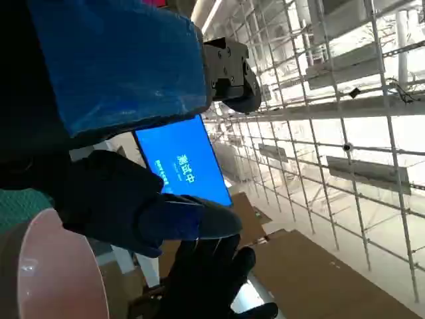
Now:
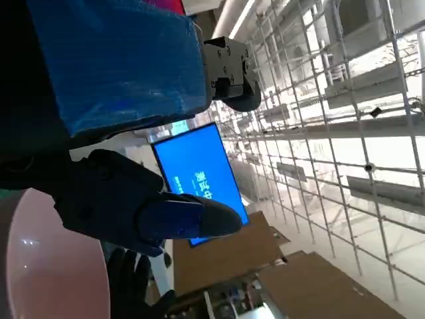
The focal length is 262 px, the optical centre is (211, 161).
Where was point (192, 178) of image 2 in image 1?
[174, 161]
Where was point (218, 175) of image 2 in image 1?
[200, 157]
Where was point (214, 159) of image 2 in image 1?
[196, 142]
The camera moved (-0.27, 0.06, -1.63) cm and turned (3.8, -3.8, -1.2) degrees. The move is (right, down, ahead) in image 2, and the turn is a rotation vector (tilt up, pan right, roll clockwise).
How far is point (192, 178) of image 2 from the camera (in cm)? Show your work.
In image 1: (174, 161)
Lens distortion: small
Corrected for the turn = (174, 161) rotated by (-3.8, 3.8, 1.2) degrees = (191, 178)
Parallax in x = 191 − 192 = -1 px, too small to triangulate
Depth by eye ≈ 135.8 cm
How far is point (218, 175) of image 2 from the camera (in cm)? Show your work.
In image 1: (200, 157)
Lens distortion: small
Corrected for the turn = (200, 157) rotated by (-3.8, 3.8, 1.2) degrees = (217, 174)
Parallax in x = 217 − 218 = -1 px, too small to triangulate
Depth by eye ≈ 138.8 cm
